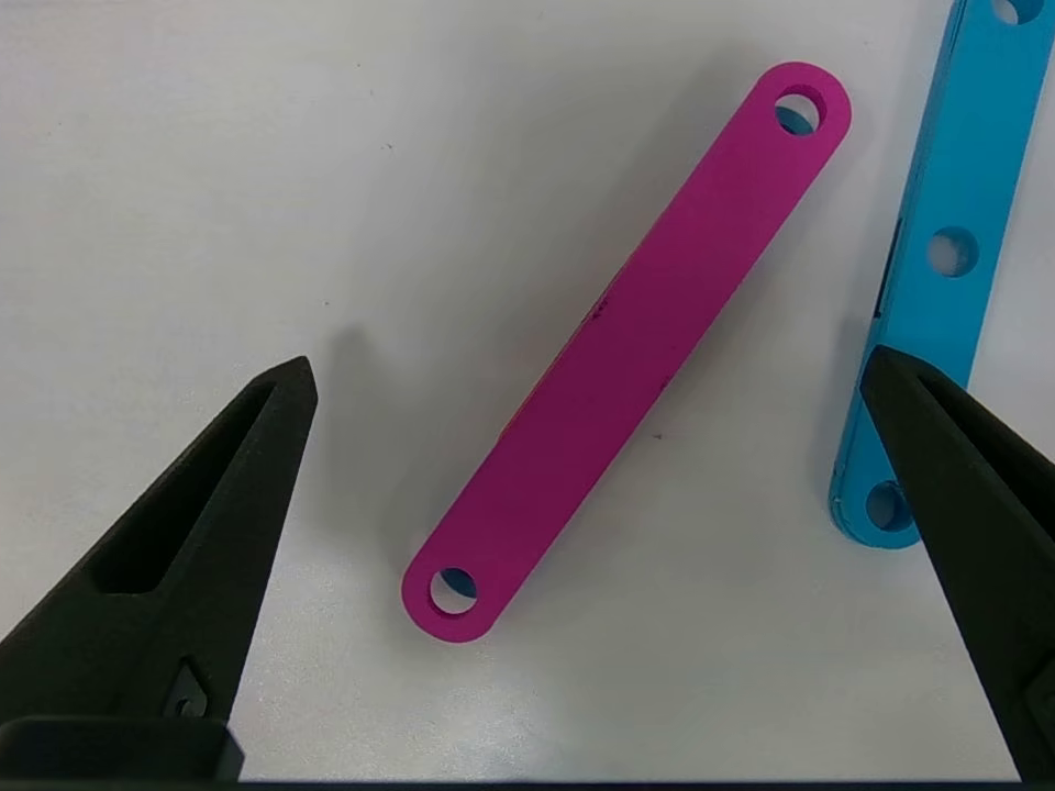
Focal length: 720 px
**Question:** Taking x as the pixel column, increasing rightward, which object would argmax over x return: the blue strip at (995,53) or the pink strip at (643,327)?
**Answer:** The blue strip

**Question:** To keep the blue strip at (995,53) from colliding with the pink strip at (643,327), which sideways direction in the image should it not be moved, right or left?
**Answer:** Left

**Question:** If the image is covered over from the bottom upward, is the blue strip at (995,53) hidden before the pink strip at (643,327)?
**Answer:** No

